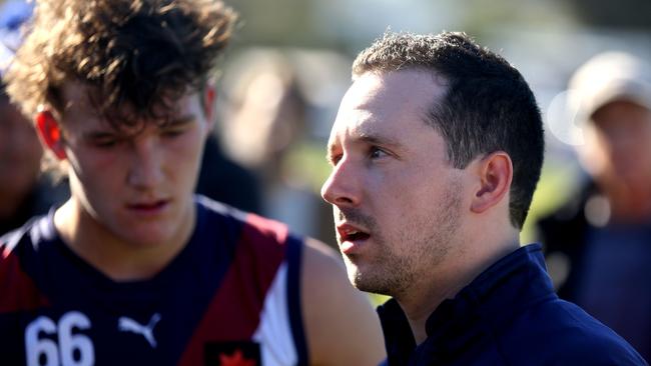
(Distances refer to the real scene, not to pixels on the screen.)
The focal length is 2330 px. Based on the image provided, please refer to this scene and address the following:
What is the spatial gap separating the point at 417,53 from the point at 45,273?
89.3 inches

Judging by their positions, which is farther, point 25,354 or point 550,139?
point 550,139

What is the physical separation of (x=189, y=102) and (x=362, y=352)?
100 cm

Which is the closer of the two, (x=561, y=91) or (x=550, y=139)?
(x=550, y=139)

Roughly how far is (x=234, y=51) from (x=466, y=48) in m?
51.1

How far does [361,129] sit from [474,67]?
365 mm

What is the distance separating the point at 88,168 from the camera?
7629 mm

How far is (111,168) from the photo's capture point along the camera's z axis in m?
7.57

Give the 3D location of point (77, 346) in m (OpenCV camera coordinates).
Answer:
(-0.79, 0.52, 7.43)

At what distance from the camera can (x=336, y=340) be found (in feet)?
25.1

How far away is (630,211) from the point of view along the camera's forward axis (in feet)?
36.7

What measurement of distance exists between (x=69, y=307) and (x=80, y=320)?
64 millimetres

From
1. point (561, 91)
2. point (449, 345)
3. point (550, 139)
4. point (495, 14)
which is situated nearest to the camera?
point (449, 345)

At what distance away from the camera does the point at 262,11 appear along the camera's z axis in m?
70.7

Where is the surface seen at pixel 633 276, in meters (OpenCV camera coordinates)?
(1.42, 0.43, 10.77)

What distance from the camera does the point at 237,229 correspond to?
798cm

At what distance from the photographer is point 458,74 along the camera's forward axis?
5.74 m

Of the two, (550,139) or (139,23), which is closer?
(139,23)

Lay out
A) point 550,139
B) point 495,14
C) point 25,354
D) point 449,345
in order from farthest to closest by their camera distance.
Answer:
point 495,14, point 550,139, point 25,354, point 449,345

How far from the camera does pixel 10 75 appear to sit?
8594mm

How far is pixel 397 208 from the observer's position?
557 cm

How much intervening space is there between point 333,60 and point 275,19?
15292 millimetres

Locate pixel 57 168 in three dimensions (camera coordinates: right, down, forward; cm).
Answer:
(-104, -6, 904)
